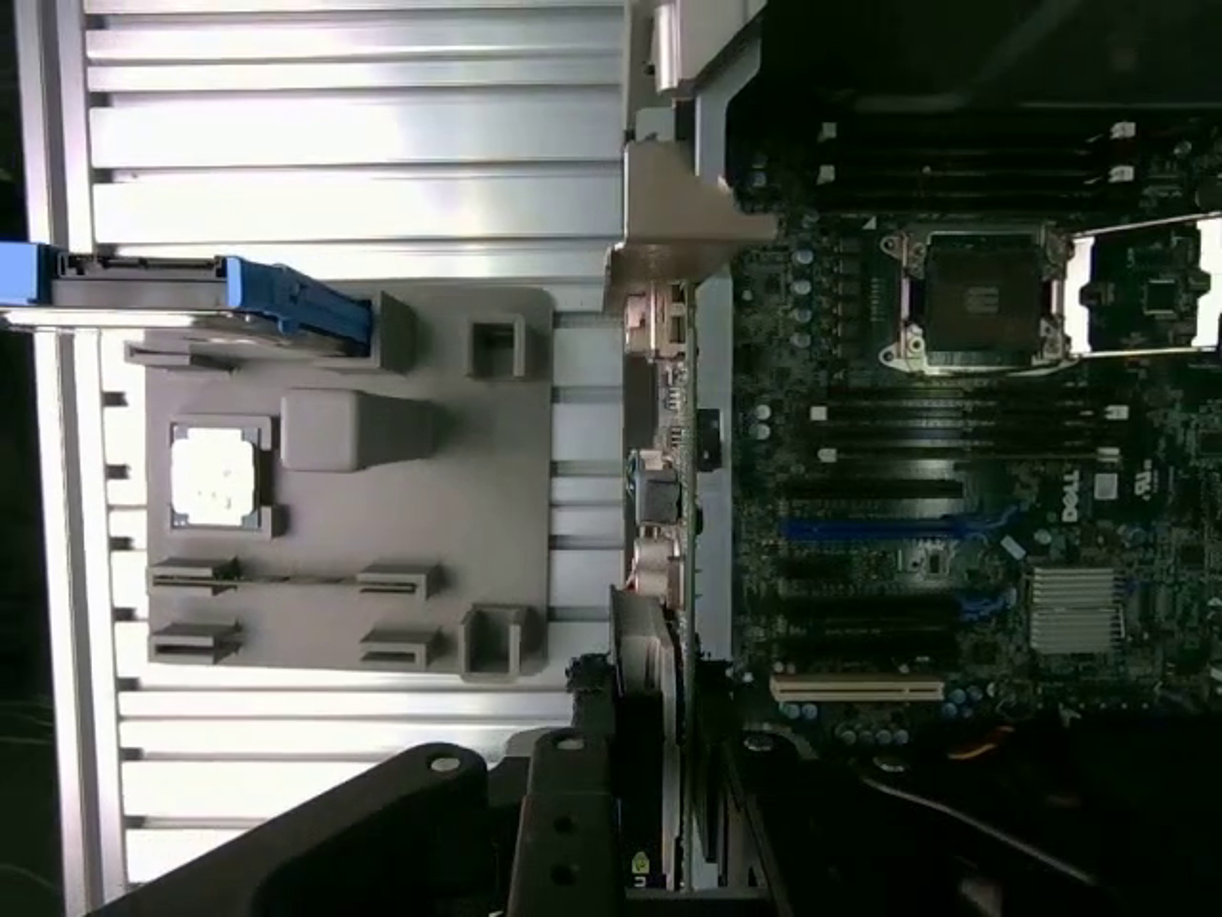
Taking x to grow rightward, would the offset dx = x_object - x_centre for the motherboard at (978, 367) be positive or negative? positive
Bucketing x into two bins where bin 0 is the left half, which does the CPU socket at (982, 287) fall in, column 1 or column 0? column 1
